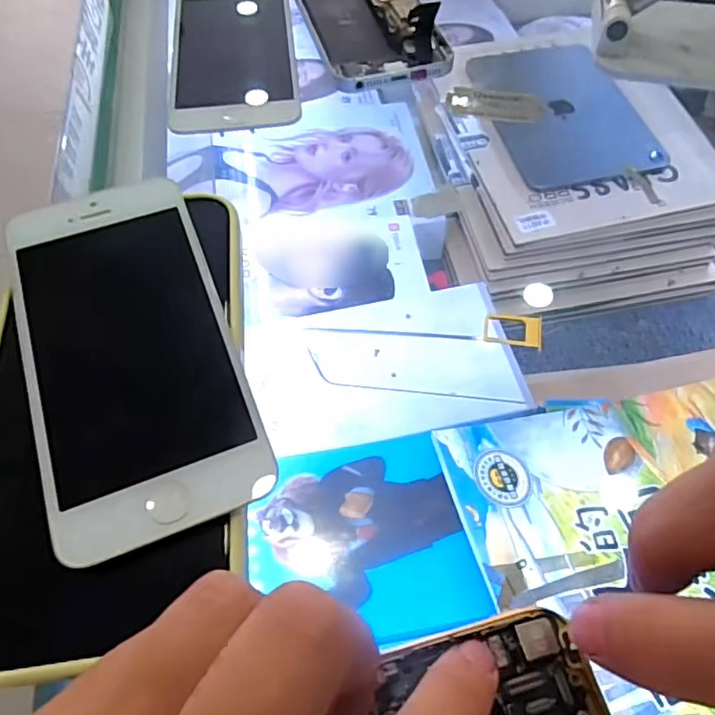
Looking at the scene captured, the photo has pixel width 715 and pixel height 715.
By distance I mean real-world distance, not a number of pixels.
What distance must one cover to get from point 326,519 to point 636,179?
0.407 metres

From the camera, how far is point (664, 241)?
501 mm

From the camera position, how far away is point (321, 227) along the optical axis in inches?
20.14

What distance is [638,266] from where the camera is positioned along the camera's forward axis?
1.674 ft

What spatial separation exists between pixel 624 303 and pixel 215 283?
450 mm

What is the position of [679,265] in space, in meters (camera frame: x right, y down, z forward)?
(0.296, -0.085, 0.518)

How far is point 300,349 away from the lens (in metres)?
0.361

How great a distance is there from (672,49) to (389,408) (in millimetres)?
232

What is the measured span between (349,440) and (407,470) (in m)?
0.046

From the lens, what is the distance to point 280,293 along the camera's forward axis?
46.0cm

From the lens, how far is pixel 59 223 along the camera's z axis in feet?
0.631

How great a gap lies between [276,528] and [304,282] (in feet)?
0.769

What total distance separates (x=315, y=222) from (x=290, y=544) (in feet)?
1.046

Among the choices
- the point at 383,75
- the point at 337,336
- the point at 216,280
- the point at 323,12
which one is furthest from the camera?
the point at 337,336

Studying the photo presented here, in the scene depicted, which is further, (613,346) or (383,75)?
(613,346)

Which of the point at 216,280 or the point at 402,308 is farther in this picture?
the point at 402,308

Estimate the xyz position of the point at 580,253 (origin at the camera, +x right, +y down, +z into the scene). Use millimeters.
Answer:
(191, -89, 486)

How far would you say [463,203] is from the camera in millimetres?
521

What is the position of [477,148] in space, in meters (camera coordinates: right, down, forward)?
(0.110, -0.191, 0.523)

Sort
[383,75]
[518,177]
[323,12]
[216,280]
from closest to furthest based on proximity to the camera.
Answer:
[216,280] → [383,75] → [323,12] → [518,177]

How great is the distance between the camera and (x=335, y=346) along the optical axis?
0.368 metres

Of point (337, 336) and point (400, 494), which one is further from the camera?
point (337, 336)

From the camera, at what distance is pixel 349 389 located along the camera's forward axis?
356 mm
